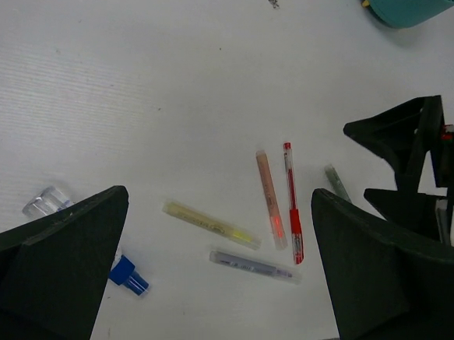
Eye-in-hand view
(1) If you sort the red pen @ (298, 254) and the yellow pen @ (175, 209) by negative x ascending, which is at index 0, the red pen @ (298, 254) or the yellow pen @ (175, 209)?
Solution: the red pen
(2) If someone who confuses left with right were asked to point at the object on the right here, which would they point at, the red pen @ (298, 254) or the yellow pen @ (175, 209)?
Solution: the yellow pen
